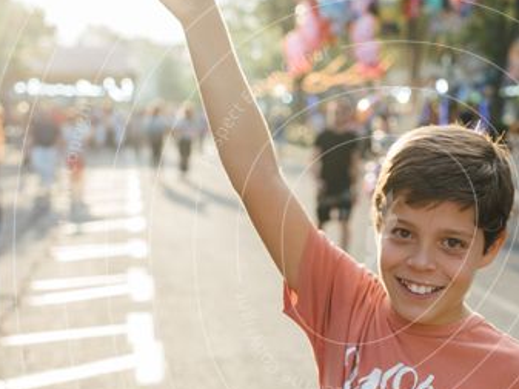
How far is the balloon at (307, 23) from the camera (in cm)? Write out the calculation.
Edges: (301, 2), (319, 49)
Physical size ≈ 25.1 cm
Apparent size = √((319 - 301)² + (49 - 2)²) = 50 px
Focal length ≈ 1240 px
Distance from the camera = focal length · physical size / apparent size = 1240 · 25.1 / 50 = 622.5 cm
